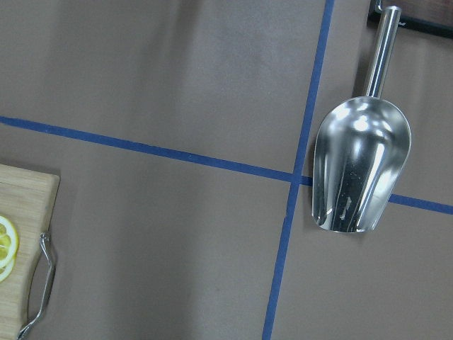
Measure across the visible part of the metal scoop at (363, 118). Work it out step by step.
Real span ≈ 8.2 cm
Endpoints: (337, 107), (410, 140)
Span in pixels = √((410 − 337)² + (140 − 107)²) = 80 px
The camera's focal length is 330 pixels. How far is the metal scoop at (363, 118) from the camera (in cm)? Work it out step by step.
Distance from the camera = focal length × real span / span in pixels = 330 × 8.2 / 80 = 33.8 cm
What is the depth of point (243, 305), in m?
0.365
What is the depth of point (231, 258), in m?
0.367
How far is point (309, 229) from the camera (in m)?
0.371
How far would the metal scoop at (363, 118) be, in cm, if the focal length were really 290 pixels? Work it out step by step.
Distance from the camera = focal length × real span / span in pixels = 290 × 8.2 / 80 = 29.7 cm
